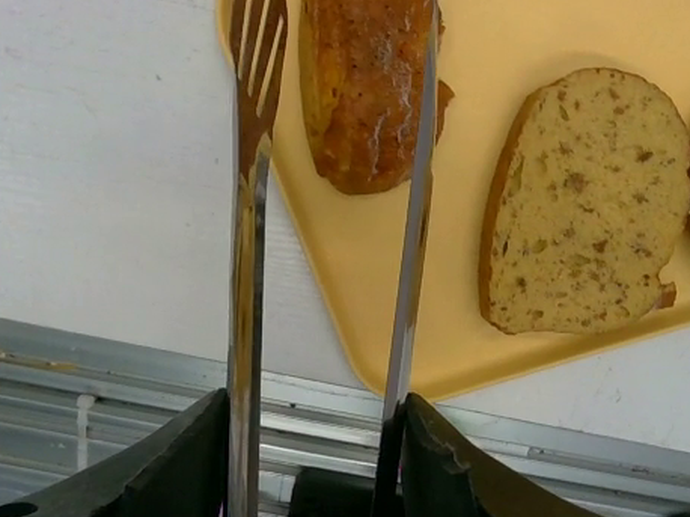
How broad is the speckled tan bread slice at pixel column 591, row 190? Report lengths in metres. About 0.08 m across.
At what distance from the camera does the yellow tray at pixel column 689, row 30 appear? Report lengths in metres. Approximately 0.24 m.
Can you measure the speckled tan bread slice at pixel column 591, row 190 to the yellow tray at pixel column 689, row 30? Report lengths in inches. Around 3 in, point to point.
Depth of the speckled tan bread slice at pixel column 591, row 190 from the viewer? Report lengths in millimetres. It's 246 mm away.
